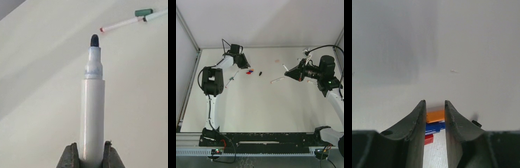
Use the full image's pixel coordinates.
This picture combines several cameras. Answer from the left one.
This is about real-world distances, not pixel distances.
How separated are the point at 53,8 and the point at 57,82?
0.204 metres

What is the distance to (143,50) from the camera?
0.549 meters

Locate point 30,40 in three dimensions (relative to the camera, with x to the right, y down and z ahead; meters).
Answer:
(-0.112, -0.091, 0.707)

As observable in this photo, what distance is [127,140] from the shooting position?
469mm

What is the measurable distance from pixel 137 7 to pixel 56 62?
7.04 inches

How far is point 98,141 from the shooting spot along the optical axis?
12.1 centimetres

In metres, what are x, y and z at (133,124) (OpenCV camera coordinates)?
(0.073, 0.060, 0.479)

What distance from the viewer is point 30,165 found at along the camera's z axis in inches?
20.61

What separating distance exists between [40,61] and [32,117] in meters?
0.127

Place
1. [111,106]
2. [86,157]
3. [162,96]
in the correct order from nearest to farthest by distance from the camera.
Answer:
[86,157], [162,96], [111,106]

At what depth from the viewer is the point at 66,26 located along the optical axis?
677 millimetres

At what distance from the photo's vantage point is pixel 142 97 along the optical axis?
49.8 cm

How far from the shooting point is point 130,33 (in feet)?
1.915

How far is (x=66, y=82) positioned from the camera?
1.935ft

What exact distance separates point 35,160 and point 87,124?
0.424m

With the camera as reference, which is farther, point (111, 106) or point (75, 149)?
point (111, 106)
